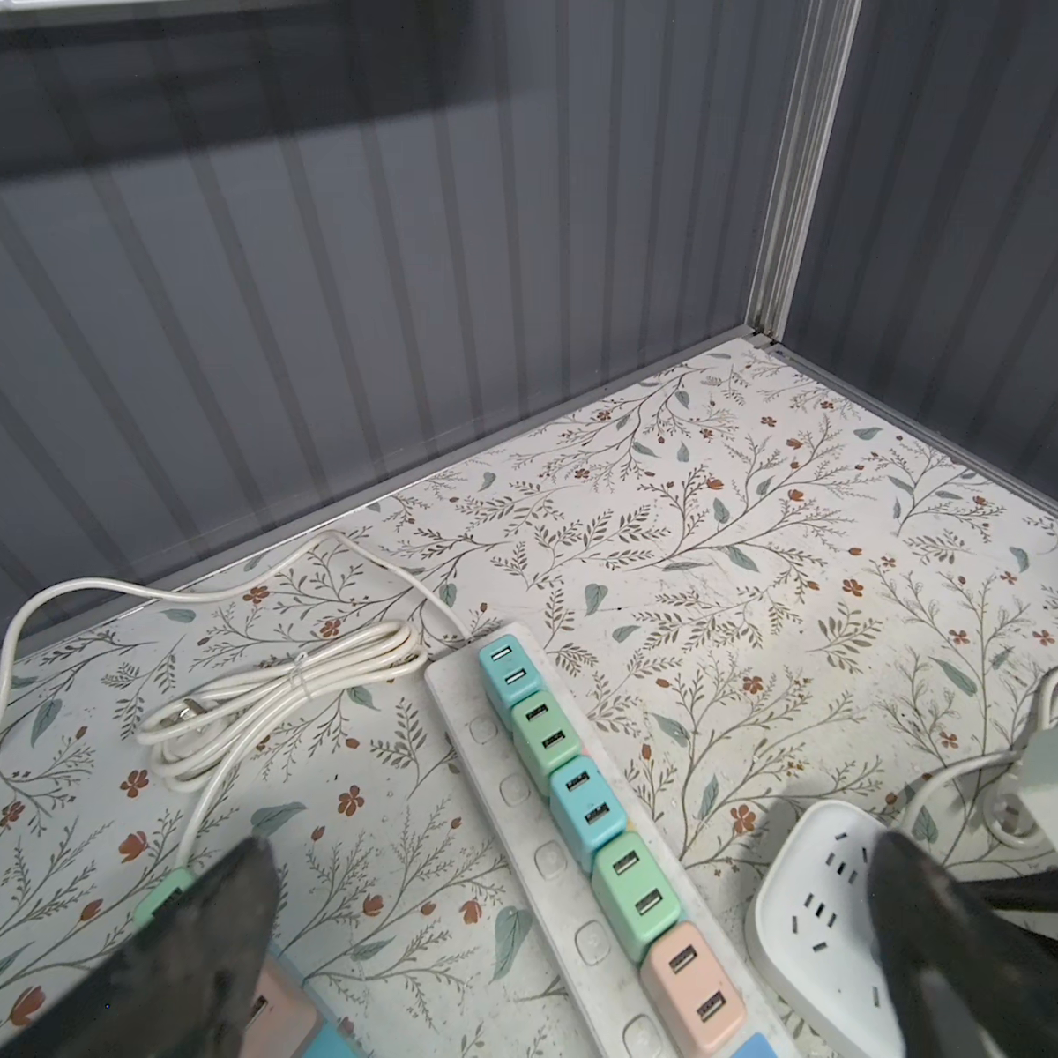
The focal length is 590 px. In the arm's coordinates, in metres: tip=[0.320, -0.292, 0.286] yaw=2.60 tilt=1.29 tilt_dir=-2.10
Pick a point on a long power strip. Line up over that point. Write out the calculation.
Long power strip: at (601, 979)
Spot straight below the gripper: below the picture
Offset right in the picture: about 0.011 m
Offset up in the picture: about 0.038 m
Picture right, in the arm's axes = (cos(yaw), sin(yaw)) = (cos(2.60), sin(2.60)) = (-0.857, 0.516)
Picture up, in the arm's axes = (-sin(yaw), cos(yaw)) = (-0.516, -0.857)
Move = offset right * picture right + offset up * picture up = 0.011 * (-0.857, 0.516) + 0.038 * (-0.516, -0.857) = (-0.029, -0.027) m
Goal = tip + move = (0.320, -0.292) + (-0.029, -0.027) = (0.291, -0.319) m
Length of the move = sqrt((-0.029)^2 + (-0.027)^2) = 0.040 m
Already lined up (within 0.02 m)? 0.040 >= 0.02, so no
